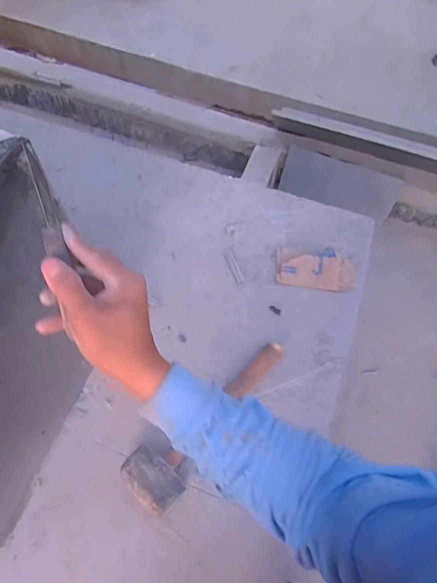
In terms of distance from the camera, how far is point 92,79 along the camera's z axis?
186.5 cm

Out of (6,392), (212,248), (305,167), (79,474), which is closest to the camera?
(6,392)

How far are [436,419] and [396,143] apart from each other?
1055 millimetres

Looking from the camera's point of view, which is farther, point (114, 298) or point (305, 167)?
point (305, 167)

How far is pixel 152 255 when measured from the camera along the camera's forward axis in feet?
2.670

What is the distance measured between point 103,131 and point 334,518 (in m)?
2.087

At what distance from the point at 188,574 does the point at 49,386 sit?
34.8 cm

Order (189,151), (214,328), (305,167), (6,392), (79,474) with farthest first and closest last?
1. (189,151)
2. (305,167)
3. (214,328)
4. (79,474)
5. (6,392)

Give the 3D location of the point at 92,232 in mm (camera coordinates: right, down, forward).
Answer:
(-270, -126, 833)

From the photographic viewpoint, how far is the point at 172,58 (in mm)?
2135

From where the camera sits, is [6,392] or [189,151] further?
[189,151]

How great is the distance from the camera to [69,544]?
0.583m

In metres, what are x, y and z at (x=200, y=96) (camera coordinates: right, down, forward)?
(-0.099, -1.087, 2.168)

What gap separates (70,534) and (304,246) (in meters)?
0.671

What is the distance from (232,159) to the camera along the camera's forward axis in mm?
1823

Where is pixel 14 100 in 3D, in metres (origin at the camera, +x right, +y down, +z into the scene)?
(-1.096, -1.029, 2.089)

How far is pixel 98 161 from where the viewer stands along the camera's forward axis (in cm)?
93.5

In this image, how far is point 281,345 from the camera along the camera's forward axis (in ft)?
2.387

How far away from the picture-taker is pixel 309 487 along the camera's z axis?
1.109ft

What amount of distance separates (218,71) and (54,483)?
210.8 cm

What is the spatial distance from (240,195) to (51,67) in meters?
1.588

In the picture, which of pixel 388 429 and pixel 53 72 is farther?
pixel 53 72

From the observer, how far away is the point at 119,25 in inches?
83.74
